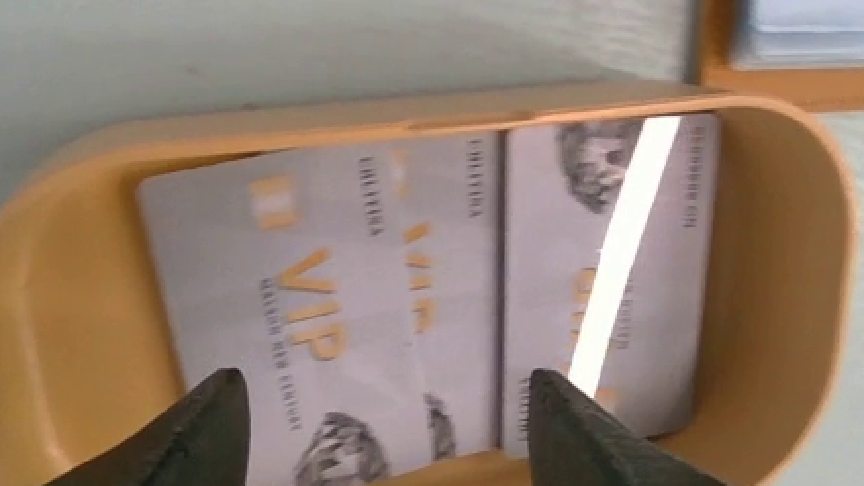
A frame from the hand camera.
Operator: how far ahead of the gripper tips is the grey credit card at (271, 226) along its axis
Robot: 4.3 cm
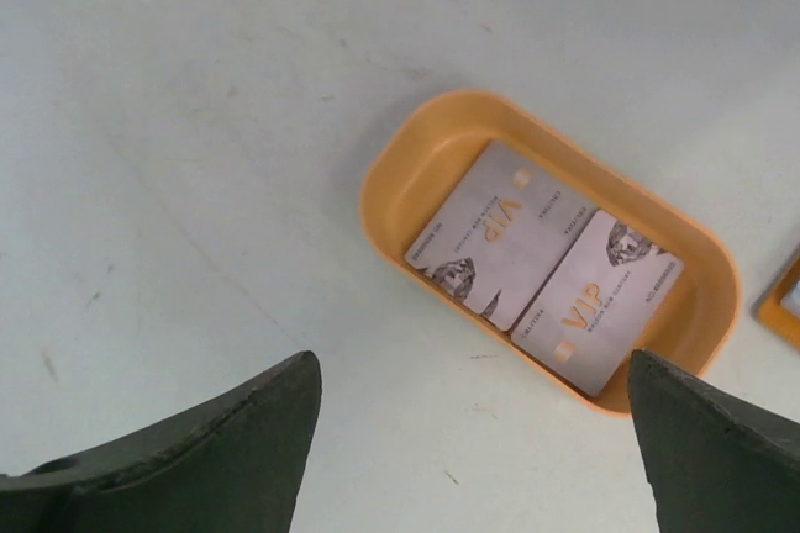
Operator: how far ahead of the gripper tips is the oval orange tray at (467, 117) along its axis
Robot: 17.9 cm
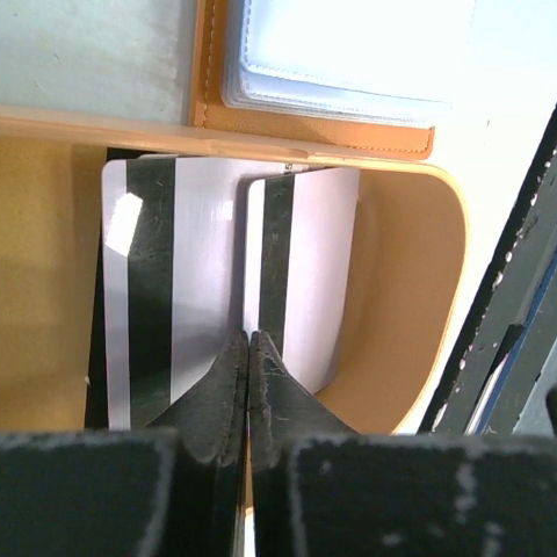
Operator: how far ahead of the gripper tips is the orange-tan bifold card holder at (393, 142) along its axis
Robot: 7.1 cm
